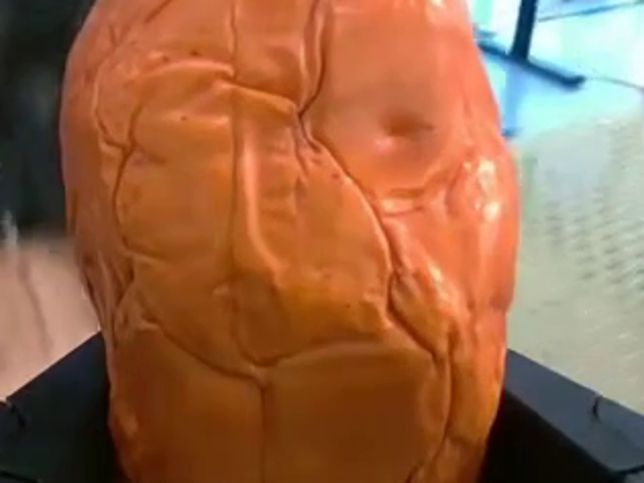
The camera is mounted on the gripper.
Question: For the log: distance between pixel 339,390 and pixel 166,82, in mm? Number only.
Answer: 35

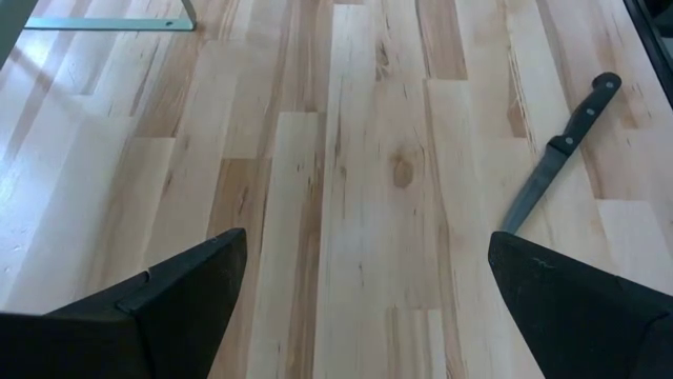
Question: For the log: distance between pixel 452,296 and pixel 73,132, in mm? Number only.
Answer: 350

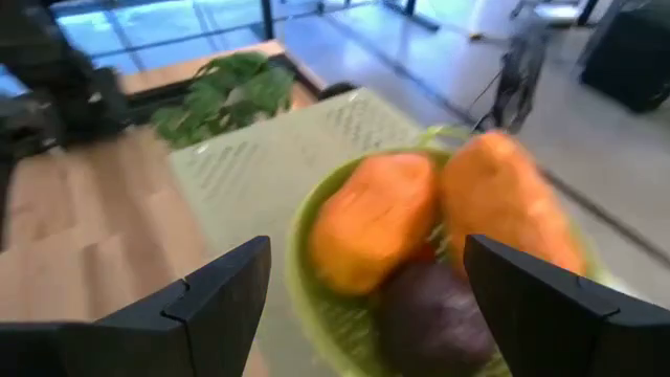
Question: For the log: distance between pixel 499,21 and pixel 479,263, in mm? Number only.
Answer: 3665

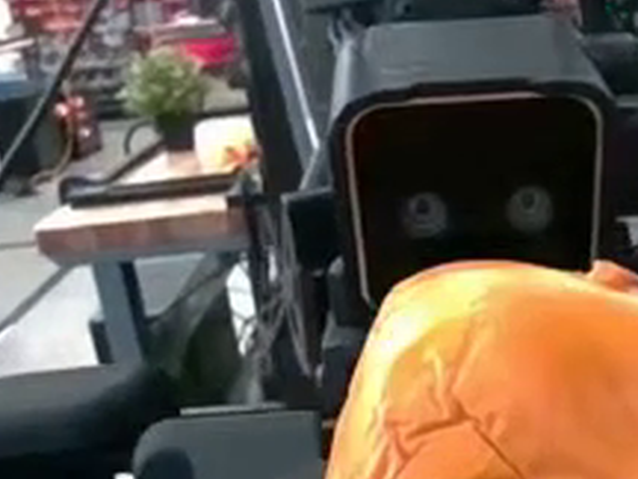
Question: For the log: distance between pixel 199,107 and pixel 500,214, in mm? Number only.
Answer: 2116

